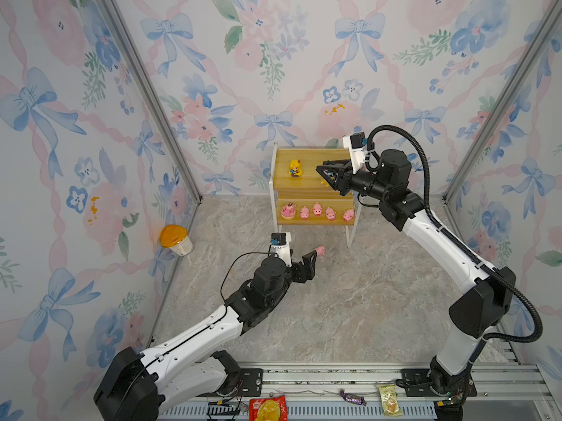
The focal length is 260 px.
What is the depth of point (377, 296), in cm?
93.0
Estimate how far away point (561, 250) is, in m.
0.711
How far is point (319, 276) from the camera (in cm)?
98.1
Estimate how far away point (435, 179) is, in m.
1.199
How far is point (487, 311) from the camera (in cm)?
46.6
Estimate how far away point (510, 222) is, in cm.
89.3
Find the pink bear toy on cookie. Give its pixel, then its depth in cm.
(288, 212), 92.4 cm
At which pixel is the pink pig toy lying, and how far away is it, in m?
(330, 214), 0.928 m
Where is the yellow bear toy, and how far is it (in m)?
(295, 165), 0.787 m
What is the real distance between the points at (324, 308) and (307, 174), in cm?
45.7
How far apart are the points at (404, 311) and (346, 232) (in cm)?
37.4
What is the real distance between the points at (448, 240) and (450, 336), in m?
0.238
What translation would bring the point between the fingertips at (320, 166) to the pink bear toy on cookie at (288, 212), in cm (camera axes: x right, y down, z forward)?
-10.5, 11.3, 21.6
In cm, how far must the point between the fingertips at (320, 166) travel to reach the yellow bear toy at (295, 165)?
10.9
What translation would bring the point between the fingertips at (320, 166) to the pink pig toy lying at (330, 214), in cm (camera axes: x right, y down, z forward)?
4.6, 12.2, 22.0
